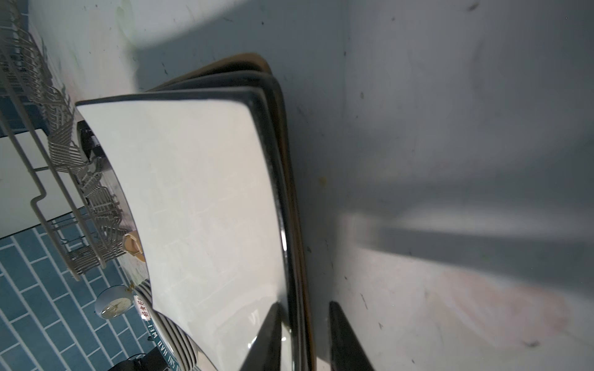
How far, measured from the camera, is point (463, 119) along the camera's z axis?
0.228ft

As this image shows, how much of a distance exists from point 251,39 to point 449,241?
126 mm

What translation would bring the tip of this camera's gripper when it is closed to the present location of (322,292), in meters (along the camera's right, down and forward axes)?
(0.014, 0.011, 0.043)

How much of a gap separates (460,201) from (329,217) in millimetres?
58

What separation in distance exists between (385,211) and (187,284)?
0.530 feet

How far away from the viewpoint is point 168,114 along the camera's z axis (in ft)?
0.299

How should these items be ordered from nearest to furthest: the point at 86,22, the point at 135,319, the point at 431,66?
the point at 431,66
the point at 86,22
the point at 135,319

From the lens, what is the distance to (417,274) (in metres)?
0.096

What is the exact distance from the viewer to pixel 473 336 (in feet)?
0.298

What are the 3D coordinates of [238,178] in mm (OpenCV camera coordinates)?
(-24, -5, 83)

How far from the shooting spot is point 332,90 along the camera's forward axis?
9.1 cm

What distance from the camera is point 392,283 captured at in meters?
0.106

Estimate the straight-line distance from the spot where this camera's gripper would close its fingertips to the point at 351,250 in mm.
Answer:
39

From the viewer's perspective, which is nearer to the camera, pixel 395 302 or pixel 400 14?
pixel 400 14

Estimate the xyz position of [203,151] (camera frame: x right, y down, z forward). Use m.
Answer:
(-0.040, -0.016, 0.087)

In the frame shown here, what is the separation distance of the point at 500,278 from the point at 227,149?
0.112 metres

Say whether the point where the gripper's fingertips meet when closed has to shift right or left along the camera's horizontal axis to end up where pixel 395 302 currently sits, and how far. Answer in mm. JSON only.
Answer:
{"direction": "right", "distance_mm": 49}

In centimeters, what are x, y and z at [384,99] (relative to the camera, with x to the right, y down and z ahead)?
(3.3, -3.3, 8.1)

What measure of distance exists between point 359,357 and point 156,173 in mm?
137

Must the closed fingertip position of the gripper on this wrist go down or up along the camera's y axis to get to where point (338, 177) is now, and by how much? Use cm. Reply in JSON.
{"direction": "up", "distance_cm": 5.7}

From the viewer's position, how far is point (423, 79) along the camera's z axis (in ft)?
0.236

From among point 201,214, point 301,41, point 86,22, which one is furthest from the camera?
point 86,22

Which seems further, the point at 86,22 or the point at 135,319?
the point at 135,319

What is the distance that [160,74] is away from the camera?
16.9cm

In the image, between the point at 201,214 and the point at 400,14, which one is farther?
the point at 201,214

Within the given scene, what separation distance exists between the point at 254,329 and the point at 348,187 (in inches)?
3.89

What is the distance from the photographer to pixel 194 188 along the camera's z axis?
0.346 ft
